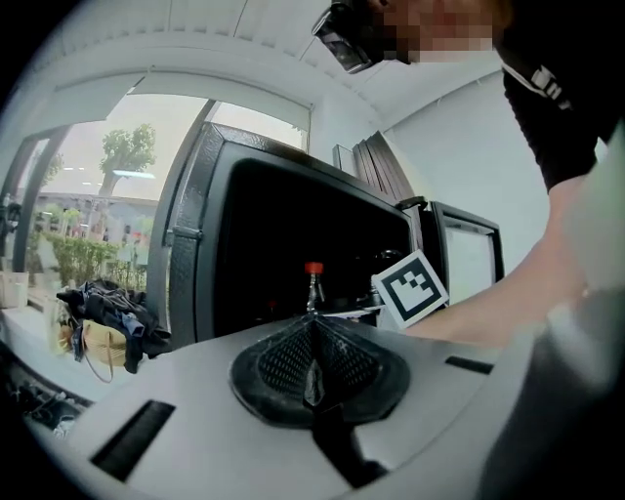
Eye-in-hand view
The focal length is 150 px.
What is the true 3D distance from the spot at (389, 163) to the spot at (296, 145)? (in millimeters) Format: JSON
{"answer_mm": 889}
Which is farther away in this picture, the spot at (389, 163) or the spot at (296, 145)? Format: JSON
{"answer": "spot at (296, 145)"}
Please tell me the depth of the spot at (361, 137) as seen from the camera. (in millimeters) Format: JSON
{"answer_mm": 1238}
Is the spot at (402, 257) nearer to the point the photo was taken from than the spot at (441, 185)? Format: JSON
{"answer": true}
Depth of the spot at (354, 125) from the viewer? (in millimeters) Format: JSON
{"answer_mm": 1230}
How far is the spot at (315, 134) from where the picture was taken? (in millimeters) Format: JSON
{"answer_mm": 1093}
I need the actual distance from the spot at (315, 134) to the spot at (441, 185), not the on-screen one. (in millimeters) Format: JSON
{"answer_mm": 1280}
